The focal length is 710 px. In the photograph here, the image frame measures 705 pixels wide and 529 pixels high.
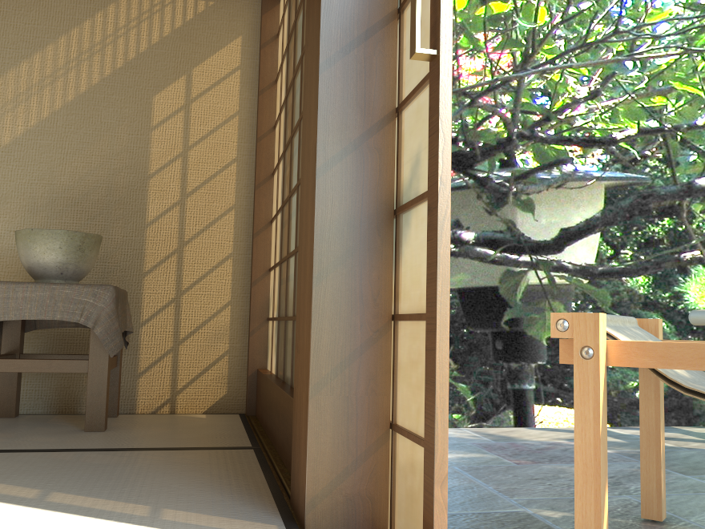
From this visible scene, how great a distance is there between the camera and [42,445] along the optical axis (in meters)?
2.54

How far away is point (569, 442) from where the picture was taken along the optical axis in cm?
356

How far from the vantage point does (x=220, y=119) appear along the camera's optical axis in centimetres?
372

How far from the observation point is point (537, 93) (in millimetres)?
7882

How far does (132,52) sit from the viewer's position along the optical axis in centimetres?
365

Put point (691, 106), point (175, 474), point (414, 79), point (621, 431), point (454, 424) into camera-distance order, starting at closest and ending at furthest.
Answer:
point (414, 79) → point (175, 474) → point (621, 431) → point (691, 106) → point (454, 424)

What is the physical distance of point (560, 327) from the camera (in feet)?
5.46

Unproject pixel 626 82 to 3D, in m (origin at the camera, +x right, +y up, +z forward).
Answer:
(2.86, 1.89, 7.35)

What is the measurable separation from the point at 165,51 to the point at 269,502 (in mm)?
2654

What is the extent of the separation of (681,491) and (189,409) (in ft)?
7.37

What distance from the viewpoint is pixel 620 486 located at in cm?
260

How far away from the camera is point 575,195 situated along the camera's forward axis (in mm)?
7564

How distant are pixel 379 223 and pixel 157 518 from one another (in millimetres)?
846

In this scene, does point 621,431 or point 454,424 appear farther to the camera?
point 454,424

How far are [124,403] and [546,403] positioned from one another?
205 inches

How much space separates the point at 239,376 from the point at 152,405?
44cm

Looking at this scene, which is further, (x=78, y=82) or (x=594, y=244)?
(x=594, y=244)

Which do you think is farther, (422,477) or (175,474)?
(175,474)

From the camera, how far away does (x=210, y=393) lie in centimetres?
360

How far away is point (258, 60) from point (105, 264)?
133 centimetres

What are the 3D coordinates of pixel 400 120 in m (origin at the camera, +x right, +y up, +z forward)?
(0.12, 0.34, 1.69)

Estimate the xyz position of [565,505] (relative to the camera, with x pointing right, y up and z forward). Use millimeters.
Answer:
(684, -774, 2292)

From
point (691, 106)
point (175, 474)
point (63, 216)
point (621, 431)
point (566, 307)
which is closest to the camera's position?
point (175, 474)
